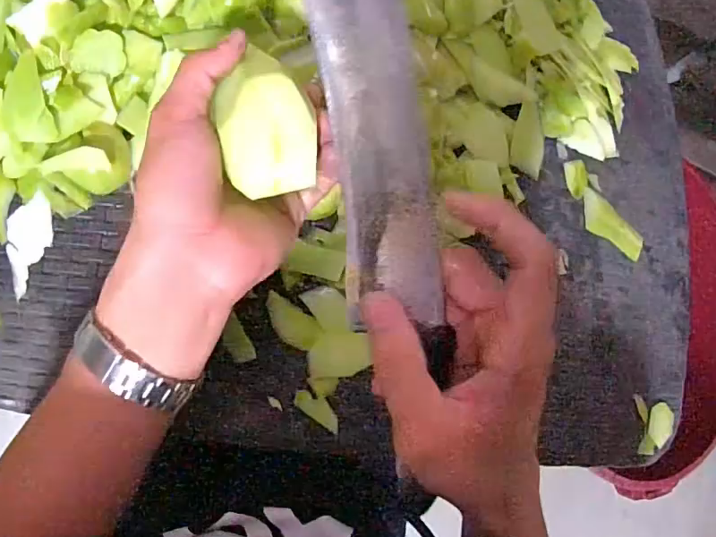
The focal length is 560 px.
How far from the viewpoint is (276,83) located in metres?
0.255

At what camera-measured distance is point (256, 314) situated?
1.160 feet

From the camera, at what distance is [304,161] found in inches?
10.38

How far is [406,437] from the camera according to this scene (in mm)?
230

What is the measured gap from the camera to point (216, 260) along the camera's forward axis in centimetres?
24.9

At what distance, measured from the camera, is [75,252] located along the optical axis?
33.7cm

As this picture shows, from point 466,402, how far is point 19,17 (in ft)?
1.168

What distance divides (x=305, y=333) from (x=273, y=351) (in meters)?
0.024

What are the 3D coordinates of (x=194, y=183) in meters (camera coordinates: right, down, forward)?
(-0.073, -0.040, 0.244)

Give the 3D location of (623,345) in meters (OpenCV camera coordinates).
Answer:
(0.226, 0.054, 0.418)

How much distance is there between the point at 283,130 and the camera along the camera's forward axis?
0.837ft

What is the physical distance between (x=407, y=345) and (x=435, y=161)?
191mm

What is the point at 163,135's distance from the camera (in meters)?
0.247

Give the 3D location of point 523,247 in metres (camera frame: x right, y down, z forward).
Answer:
(0.067, -0.009, 0.213)

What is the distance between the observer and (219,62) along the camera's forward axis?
10.28 inches
